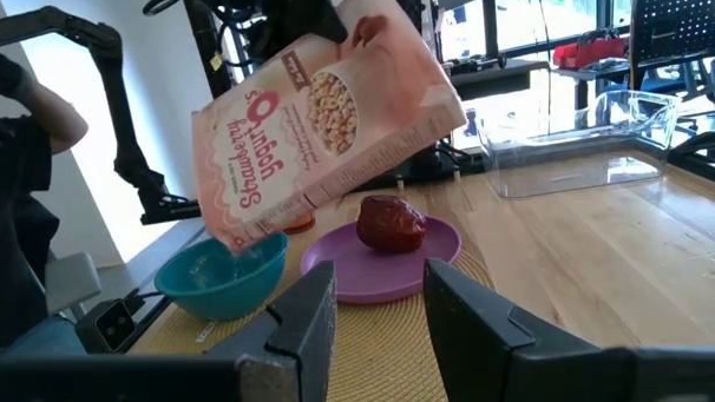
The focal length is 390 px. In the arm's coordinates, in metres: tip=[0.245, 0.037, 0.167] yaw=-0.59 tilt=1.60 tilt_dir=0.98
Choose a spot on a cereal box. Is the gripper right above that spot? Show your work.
Cereal box: pixel (346, 104)
Spot straight below the gripper: below the image
Gap right in the image ≈ -0.004 m
Gap up in the image ≈ 0.283 m
Image right, in the arm's axes = (cos(yaw), sin(yaw)) = (cos(-0.59), sin(-0.59)) = (0.831, -0.556)
Image up, in the arm's axes = (-sin(yaw), cos(yaw)) = (0.556, 0.831)
Move = gap right × image right + gap up × image up = -0.004 × (0.831, -0.556) + 0.283 × (0.556, 0.831) = (0.154, 0.237) m
Goal = tip + move = (0.245, 0.037) + (0.154, 0.237) = (0.399, 0.274) m
Distance to move = √(0.154² + 0.237²) = 0.283 m
Lined up (within 0.02 m)? 0.283 ≥ 0.02, so no
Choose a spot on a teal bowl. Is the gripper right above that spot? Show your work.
Teal bowl: pixel (202, 277)
Spot straight below the gripper: below the image
Gap right in the image ≈ -0.222 m
Gap up in the image ≈ 0.328 m
Image right, in the arm's axes = (cos(yaw), sin(yaw)) = (cos(-0.59), sin(-0.59)) = (0.831, -0.556)
Image up, in the arm's axes = (-sin(yaw), cos(yaw)) = (0.556, 0.831)
Move = gap right × image right + gap up × image up = -0.222 × (0.831, -0.556) + 0.328 × (0.556, 0.831) = (-0.002, 0.396) m
Goal = tip + move = (0.245, 0.037) + (-0.002, 0.396) = (0.243, 0.433) m
Distance to move = √((-0.002)² + 0.396²) = 0.396 m
Lined up (within 0.02 m)? 0.396 ≥ 0.02, so no
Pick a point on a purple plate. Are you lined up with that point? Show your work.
Purple plate: pixel (378, 277)
Spot straight below the gripper: below the image
Gap right in the image ≈ -0.006 m
Gap up in the image ≈ 0.300 m
Image right, in the arm's axes = (cos(yaw), sin(yaw)) = (cos(-0.59), sin(-0.59)) = (0.831, -0.556)
Image up, in the arm's axes = (-sin(yaw), cos(yaw)) = (0.556, 0.831)
Move = gap right × image right + gap up × image up = -0.006 × (0.831, -0.556) + 0.300 × (0.556, 0.831) = (0.162, 0.253) m
Goal = tip + move = (0.245, 0.037) + (0.162, 0.253) = (0.407, 0.290) m
Distance to move = √(0.162² + 0.253²) = 0.300 m
Lined up (within 0.02 m)? 0.300 ≥ 0.02, so no
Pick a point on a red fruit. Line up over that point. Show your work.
Red fruit: pixel (391, 225)
Spot straight below the gripper: below the image
Gap right in the image ≈ 0.020 m
Gap up in the image ≈ 0.333 m
Image right, in the arm's axes = (cos(yaw), sin(yaw)) = (cos(-0.59), sin(-0.59)) = (0.831, -0.556)
Image up, in the arm's axes = (-sin(yaw), cos(yaw)) = (0.556, 0.831)
Move = gap right × image right + gap up × image up = 0.020 × (0.831, -0.556) + 0.333 × (0.556, 0.831) = (0.202, 0.266) m
Goal = tip + move = (0.245, 0.037) + (0.202, 0.266) = (0.447, 0.303) m
Distance to move = √(0.202² + 0.266²) = 0.334 m
Lined up already (within 0.02 m)? 0.334 ≥ 0.02, so no
